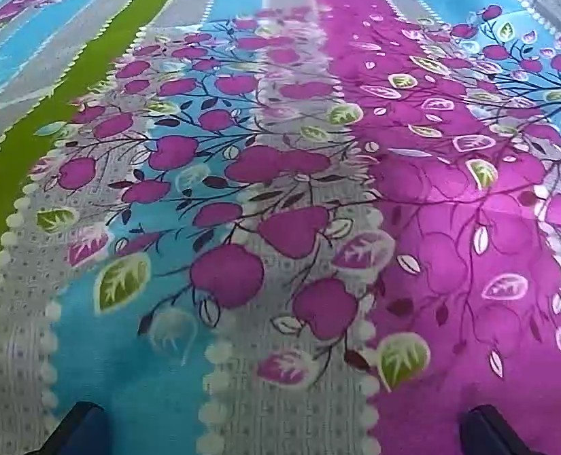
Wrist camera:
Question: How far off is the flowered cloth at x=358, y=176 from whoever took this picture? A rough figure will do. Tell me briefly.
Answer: The z-distance from the camera to the flowered cloth at x=358, y=176 is 0.15 m.

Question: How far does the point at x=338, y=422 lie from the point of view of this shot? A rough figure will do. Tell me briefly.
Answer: Along the camera's viewing axis, the point at x=338, y=422 is 0.10 m out.

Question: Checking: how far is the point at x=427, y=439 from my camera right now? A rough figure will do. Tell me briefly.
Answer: The point at x=427, y=439 has a depth from the camera of 0.09 m.

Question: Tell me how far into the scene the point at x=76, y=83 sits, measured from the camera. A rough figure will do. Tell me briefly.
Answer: Along the camera's viewing axis, the point at x=76, y=83 is 0.23 m out.

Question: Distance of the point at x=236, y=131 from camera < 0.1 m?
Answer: no

